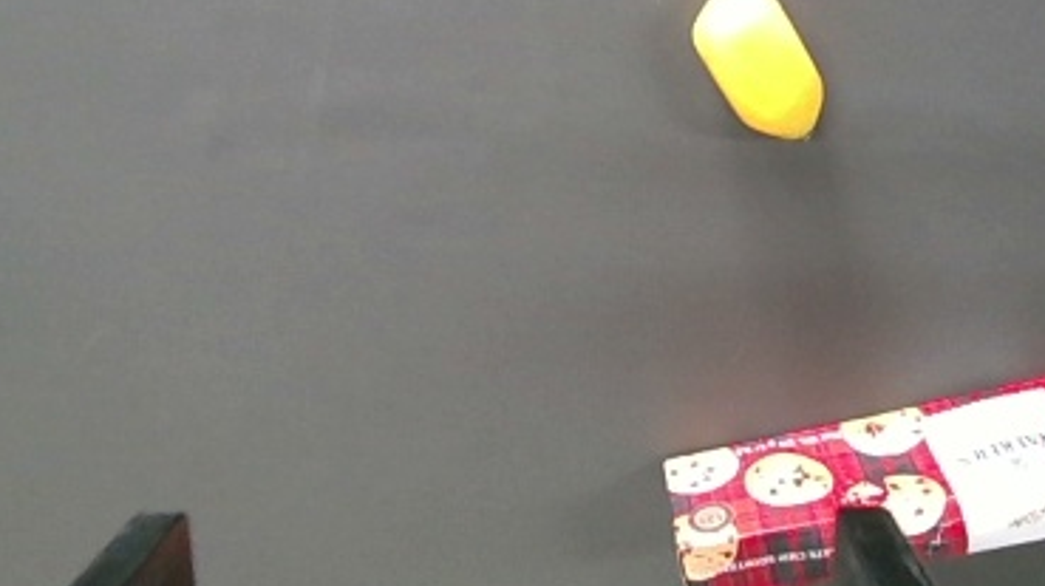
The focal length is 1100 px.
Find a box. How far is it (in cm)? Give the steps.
Location: (1009, 465)
Endpoints: (888, 415), (916, 548)
Span in the image = √((916 - 888)² + (548 - 415)²) = 136 px
True span ≈ 7.1 cm
Distance = focal length × true span / span in the image = 1100 × 7.1 / 136 = 57.4 cm
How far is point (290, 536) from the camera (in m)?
0.646
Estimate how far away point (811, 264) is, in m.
0.605
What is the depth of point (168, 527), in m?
0.137
